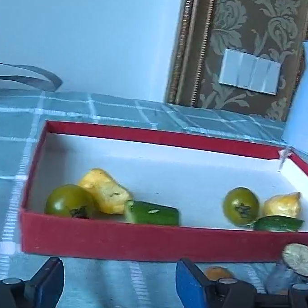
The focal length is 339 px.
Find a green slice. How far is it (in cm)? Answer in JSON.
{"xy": [151, 213], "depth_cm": 22.8}
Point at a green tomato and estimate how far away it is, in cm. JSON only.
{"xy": [70, 202], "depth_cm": 23.2}
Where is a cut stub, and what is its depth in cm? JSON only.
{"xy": [300, 263], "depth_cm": 20.7}
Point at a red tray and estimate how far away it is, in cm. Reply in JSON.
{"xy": [192, 240], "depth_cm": 22.3}
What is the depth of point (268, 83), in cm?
79.6
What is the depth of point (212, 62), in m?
0.750
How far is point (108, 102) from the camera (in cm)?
61.9
